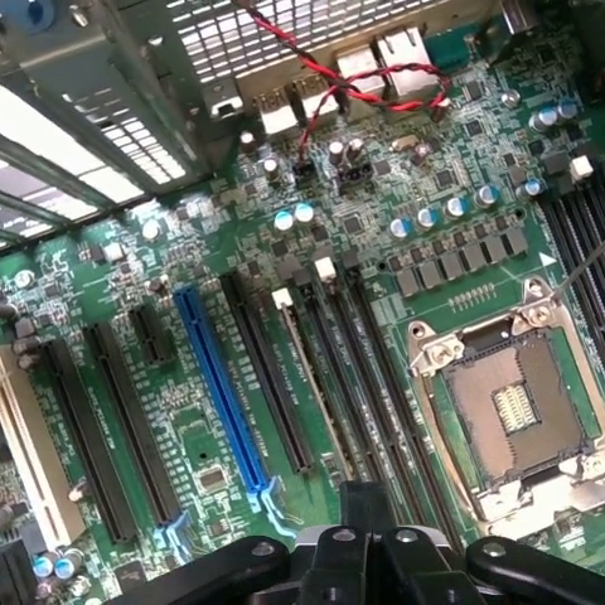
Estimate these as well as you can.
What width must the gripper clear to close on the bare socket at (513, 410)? 7.8 centimetres.
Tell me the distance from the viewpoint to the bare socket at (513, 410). 22.0 centimetres.
